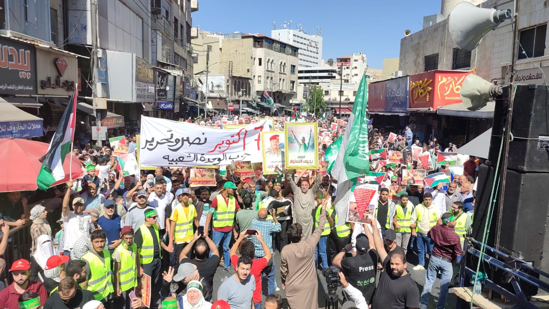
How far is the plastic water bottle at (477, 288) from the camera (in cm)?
427.3
